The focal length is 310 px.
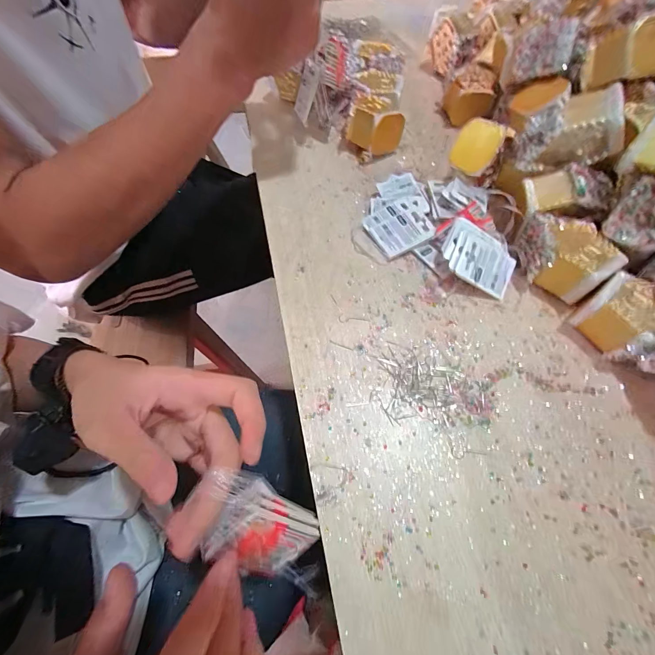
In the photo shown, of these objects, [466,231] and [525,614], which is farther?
[466,231]

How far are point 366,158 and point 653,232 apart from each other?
0.981 ft

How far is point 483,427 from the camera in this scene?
25.2 centimetres

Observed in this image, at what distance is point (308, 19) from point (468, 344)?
0.312 metres

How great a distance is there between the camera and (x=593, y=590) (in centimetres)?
20.1

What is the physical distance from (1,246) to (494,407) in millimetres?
430

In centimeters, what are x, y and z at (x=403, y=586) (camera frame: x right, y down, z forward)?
(4.9, 16.7, 20.1)

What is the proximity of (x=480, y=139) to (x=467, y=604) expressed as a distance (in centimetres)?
40.9

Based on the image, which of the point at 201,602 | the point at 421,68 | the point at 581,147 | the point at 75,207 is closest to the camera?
the point at 201,602

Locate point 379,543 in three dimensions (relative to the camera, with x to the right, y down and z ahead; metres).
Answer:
(0.035, 0.147, 0.212)

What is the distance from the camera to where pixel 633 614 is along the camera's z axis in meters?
0.196

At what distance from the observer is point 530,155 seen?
1.039 feet

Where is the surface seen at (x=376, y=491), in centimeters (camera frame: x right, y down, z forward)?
(3.5, 11.9, 22.7)

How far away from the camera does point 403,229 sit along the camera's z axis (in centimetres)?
33.8

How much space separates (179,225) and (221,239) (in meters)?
0.068

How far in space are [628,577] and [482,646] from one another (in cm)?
10.8

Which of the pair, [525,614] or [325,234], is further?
[325,234]

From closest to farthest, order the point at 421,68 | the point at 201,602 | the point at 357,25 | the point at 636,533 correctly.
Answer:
the point at 201,602
the point at 636,533
the point at 421,68
the point at 357,25

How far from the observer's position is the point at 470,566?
8.12 inches

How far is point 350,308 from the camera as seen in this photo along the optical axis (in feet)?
0.994

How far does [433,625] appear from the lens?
0.629ft

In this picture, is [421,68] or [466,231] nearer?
[466,231]

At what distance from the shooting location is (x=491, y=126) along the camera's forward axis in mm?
326
